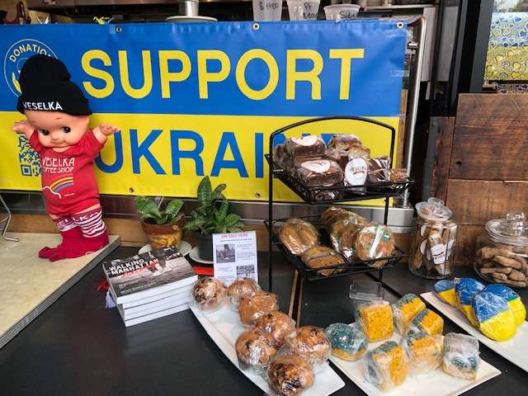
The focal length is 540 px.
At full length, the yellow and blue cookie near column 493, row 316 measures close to 10.8 centimetres.
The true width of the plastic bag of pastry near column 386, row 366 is 8.0 centimetres.
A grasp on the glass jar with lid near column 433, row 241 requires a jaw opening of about 10.1 centimetres.
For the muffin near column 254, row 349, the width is 7.8 centimetres.
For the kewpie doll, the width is 20.7 centimetres.
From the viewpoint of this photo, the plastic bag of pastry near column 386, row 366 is 94.7 centimetres away.
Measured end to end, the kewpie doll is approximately 50.4 centimetres.
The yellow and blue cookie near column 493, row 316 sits 106.5 centimetres from the camera.
